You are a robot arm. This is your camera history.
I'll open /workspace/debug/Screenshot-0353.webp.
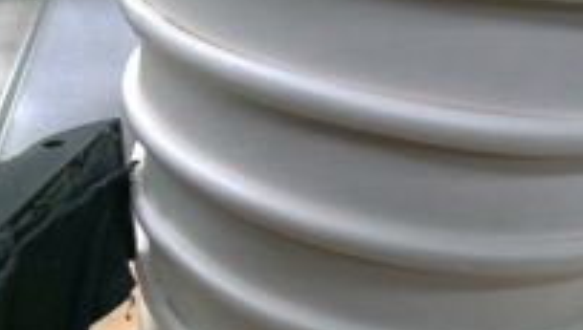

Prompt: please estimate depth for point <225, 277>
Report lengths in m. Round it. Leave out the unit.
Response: 0.07

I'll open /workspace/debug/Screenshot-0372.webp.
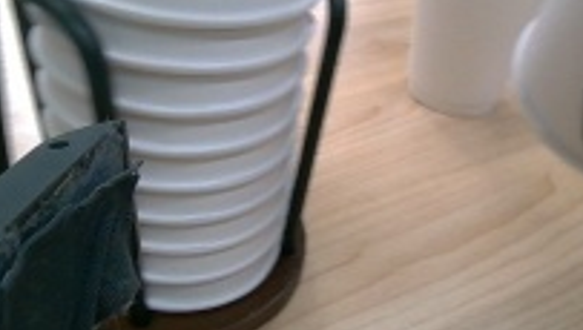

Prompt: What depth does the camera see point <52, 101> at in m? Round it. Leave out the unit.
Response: 0.20

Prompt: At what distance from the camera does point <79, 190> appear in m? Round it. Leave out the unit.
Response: 0.09

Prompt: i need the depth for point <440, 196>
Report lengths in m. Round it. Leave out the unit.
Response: 0.32

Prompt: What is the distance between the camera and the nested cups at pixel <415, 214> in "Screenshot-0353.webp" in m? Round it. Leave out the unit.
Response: 0.06

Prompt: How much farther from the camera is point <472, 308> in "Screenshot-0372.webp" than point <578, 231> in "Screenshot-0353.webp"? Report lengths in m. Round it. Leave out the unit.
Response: 0.20

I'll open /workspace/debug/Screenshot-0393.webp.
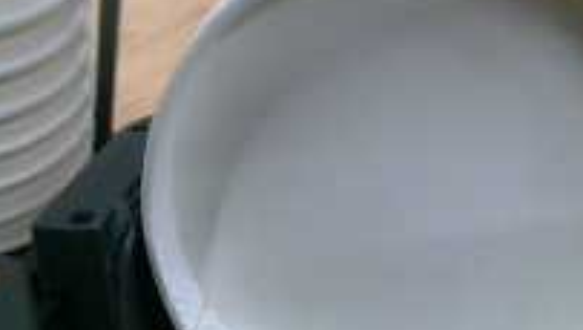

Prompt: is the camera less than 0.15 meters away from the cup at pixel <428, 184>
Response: Yes

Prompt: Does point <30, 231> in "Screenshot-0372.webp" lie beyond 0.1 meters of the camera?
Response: No

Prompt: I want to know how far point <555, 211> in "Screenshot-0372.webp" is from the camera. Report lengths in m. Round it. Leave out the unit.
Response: 0.31

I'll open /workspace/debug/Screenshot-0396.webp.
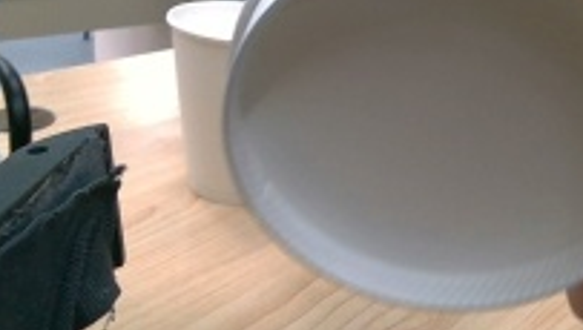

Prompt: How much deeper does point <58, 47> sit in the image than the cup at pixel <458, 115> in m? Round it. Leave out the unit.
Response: 2.53

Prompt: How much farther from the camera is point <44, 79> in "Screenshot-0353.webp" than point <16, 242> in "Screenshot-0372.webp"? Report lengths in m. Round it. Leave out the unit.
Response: 2.17

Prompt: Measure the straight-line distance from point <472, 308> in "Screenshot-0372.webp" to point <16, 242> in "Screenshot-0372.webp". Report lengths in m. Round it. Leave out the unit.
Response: 0.22

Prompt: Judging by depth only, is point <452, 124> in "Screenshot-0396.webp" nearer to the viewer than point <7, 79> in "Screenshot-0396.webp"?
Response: Yes

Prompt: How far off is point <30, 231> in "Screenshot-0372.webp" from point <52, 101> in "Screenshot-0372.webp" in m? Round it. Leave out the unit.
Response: 0.13

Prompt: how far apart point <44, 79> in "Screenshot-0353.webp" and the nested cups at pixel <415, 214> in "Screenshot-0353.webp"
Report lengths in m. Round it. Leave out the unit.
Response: 2.37

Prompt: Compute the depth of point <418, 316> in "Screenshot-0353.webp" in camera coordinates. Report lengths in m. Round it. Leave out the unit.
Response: 0.06

